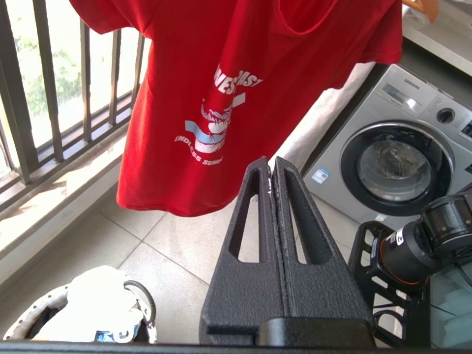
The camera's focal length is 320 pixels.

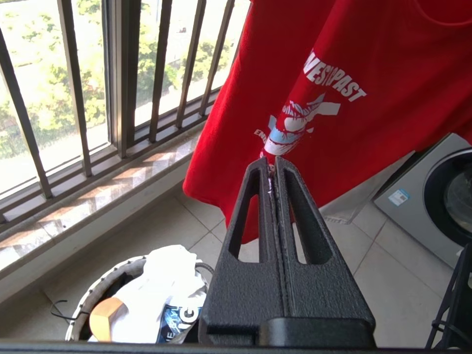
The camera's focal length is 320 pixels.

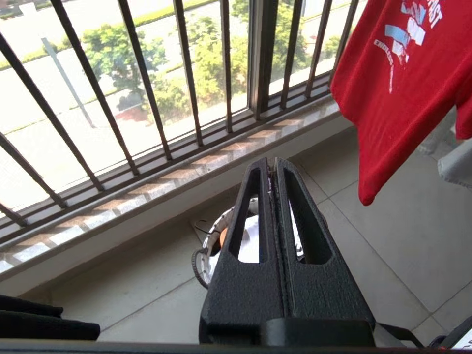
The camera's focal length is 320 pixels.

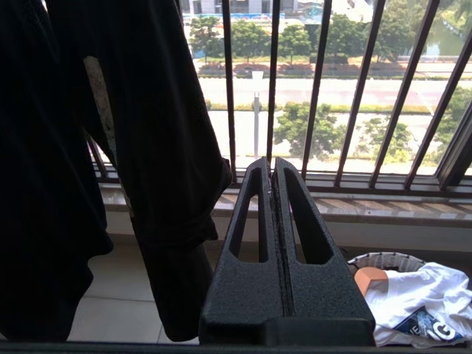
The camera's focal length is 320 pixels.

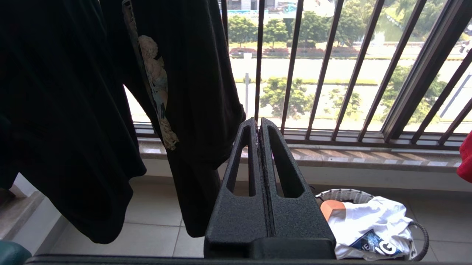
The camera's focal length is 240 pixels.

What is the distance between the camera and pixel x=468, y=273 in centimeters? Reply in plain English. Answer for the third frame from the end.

121 cm.

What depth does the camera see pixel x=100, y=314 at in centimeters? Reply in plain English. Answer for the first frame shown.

Around 80 cm.

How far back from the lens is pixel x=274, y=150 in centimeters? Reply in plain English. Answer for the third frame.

Around 130 cm.

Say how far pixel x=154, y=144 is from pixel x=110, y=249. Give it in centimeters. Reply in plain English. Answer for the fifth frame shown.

Somewhere around 58 cm.

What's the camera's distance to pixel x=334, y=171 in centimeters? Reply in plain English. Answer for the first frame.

Depth: 156 cm.

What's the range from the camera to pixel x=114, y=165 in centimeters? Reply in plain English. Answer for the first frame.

Somewhere near 123 cm.

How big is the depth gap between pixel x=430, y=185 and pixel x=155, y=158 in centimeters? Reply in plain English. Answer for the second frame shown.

Pixel x=430, y=185 is farther by 20 cm.

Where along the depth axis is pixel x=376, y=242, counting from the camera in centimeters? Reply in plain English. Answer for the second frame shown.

153 cm or so.

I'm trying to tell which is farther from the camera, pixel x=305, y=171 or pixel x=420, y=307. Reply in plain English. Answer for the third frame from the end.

Pixel x=305, y=171 is further away.

